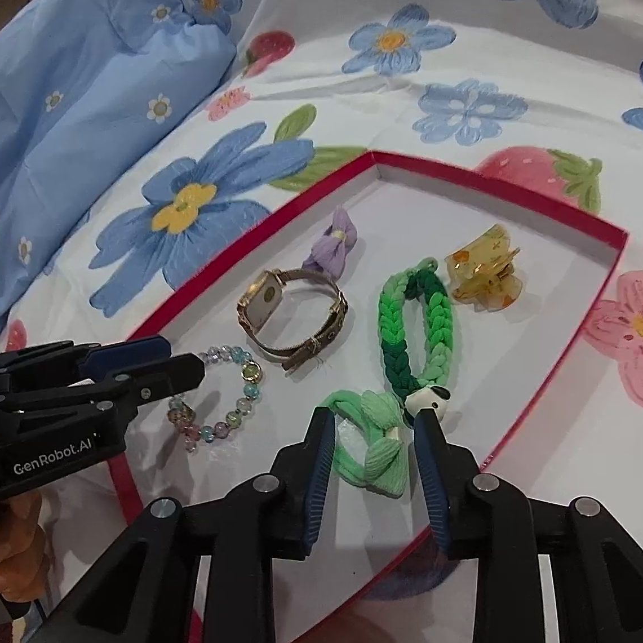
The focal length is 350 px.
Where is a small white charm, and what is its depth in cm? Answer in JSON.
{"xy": [430, 398], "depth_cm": 14.1}
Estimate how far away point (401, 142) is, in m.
0.293
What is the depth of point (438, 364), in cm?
15.4
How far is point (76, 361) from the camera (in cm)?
13.6
